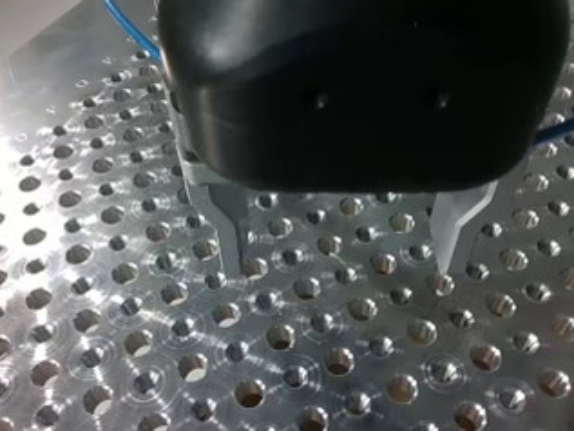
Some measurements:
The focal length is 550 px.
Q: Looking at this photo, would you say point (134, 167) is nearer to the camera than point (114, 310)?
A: no
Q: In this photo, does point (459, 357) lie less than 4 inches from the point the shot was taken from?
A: no
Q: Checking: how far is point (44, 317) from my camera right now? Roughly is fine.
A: approximately 7 inches
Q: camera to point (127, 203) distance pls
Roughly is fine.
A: approximately 8 inches
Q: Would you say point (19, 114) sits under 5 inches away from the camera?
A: no
